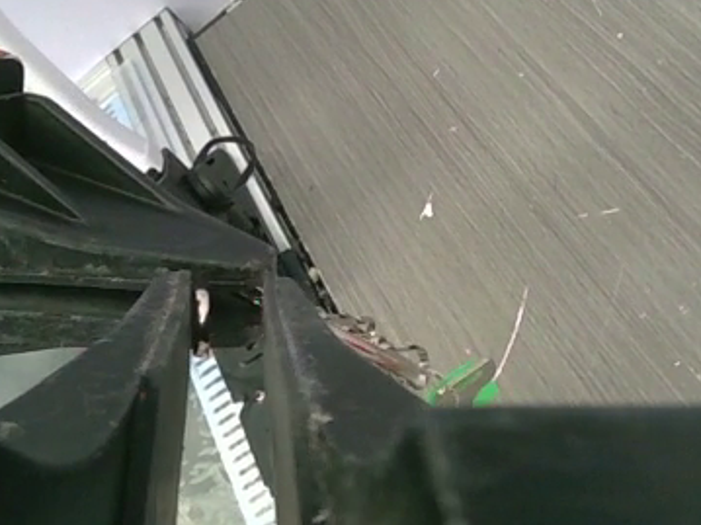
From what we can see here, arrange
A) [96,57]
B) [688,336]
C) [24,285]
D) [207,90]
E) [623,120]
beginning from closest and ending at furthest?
[24,285], [688,336], [623,120], [207,90], [96,57]

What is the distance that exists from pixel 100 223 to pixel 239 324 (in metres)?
0.036

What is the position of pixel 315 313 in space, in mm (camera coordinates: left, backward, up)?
(6, -120, -8)

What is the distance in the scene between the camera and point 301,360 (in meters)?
0.099

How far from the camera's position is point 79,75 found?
824 mm

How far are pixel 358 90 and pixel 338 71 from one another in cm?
3.2

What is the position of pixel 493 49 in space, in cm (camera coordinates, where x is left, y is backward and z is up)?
(-11.3, -62.4, 17.1)

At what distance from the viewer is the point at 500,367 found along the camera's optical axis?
0.544 meters

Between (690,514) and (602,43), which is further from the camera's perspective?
(602,43)

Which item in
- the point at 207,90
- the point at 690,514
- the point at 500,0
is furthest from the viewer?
the point at 207,90

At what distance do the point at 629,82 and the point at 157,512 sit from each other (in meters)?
0.558

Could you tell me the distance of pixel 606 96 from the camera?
574 mm

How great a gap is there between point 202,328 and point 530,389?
410 millimetres

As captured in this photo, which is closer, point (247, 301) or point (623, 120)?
point (247, 301)

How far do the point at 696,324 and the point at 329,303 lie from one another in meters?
0.253

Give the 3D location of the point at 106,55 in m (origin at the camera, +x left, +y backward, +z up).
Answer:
(0.273, -0.819, 0.232)

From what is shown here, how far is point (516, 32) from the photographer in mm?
620

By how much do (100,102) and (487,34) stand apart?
416mm

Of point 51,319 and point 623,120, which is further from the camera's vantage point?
point 623,120

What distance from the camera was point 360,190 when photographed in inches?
24.95

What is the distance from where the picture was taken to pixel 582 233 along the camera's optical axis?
55.0 cm

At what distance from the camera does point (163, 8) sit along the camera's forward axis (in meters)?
0.805

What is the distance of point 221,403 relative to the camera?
0.620 m
